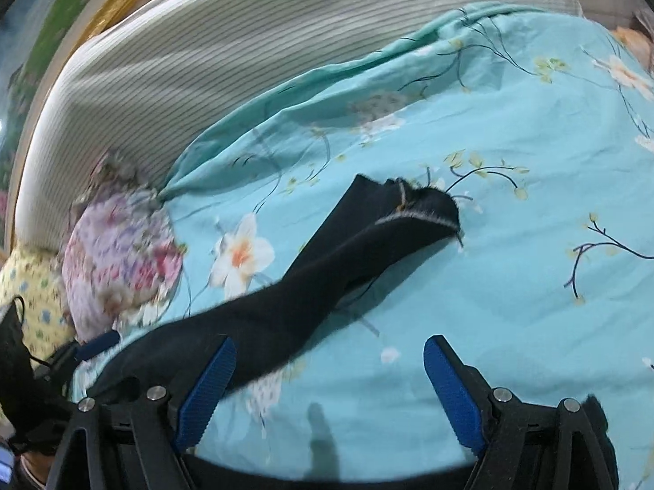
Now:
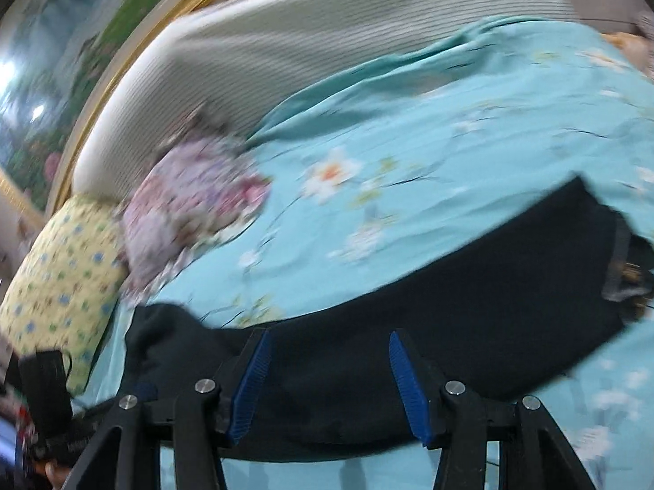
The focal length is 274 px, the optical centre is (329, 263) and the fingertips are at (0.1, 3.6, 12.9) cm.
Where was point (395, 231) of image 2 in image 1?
[299, 398]
